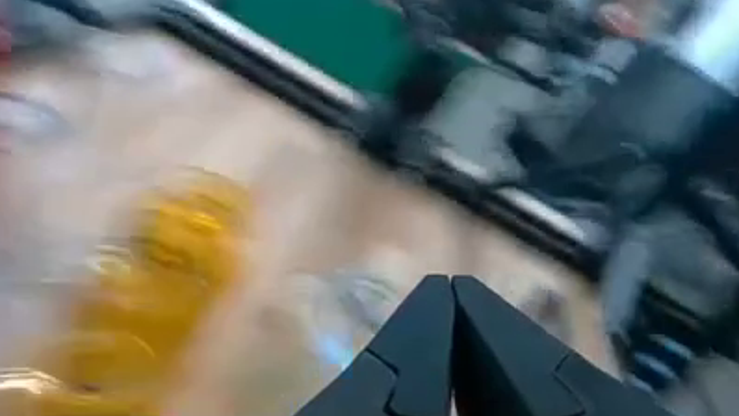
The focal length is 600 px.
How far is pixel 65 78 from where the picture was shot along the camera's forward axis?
0.652 metres

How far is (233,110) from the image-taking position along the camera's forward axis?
783 mm

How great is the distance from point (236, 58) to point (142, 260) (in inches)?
24.64

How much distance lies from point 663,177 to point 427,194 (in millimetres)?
328

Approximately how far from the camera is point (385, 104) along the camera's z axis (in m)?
0.860

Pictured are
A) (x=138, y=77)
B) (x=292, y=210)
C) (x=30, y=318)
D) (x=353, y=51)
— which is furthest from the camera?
(x=353, y=51)

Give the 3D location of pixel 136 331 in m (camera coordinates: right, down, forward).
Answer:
(-0.116, 0.061, 0.306)

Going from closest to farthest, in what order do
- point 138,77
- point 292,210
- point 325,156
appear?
point 292,210
point 138,77
point 325,156

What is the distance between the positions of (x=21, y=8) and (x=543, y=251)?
2.447 feet

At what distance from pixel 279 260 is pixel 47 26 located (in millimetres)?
400

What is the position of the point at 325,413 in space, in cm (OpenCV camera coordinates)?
(-0.4, 2.1, 6.1)

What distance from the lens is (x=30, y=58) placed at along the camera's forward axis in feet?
2.092

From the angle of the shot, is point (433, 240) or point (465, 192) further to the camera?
point (465, 192)

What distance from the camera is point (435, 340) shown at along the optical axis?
77mm

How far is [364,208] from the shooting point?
0.746 m

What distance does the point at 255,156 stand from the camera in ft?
2.353

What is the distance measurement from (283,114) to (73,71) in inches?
10.71

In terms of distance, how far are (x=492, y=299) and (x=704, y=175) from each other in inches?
32.33

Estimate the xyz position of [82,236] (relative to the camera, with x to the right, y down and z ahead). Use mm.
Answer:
(-225, 23, 485)

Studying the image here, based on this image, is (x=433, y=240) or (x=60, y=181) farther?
(x=433, y=240)

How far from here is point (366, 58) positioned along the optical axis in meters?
1.796

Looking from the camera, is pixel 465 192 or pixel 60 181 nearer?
pixel 60 181

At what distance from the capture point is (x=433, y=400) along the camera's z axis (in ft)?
0.203
